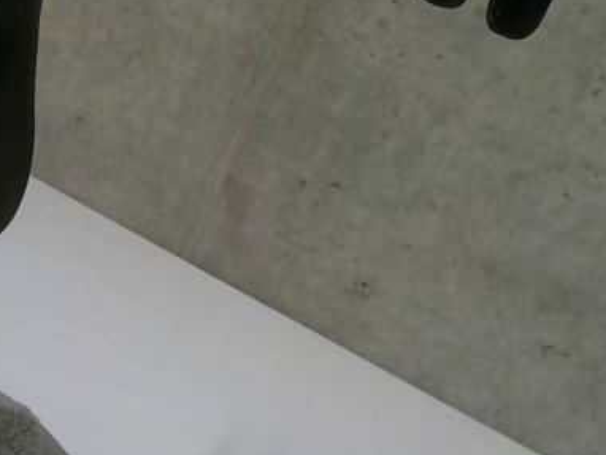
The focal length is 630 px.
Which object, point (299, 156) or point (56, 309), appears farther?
point (299, 156)

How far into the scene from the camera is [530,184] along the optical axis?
2.195 feet

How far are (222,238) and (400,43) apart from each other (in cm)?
31.1

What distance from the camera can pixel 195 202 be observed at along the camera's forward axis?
2.525ft

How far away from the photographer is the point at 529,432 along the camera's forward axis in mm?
709

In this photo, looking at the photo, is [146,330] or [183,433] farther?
[146,330]

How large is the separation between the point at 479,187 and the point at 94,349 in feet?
1.39

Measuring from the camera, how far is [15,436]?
1.070 feet

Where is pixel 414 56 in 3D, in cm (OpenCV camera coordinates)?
(12.2, -18.8, 67.8)

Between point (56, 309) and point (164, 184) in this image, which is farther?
point (164, 184)

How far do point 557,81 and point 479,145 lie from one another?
0.10 metres

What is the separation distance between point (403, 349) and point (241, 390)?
0.24m

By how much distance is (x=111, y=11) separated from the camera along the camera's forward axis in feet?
2.50

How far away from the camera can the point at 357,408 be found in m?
0.62

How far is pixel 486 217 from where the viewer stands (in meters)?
0.69

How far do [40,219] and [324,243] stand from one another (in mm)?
331

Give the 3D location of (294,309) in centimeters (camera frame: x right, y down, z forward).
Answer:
(-1.1, 9.6, 75.7)

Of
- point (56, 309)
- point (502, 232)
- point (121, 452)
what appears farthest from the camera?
point (502, 232)

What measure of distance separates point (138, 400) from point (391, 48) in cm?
44.5

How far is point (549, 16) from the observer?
25.12 inches

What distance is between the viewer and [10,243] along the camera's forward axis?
0.62m

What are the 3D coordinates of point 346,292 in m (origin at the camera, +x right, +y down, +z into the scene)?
(0.049, 0.074, 0.738)

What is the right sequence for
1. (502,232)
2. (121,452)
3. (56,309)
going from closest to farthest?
(121,452) → (56,309) → (502,232)
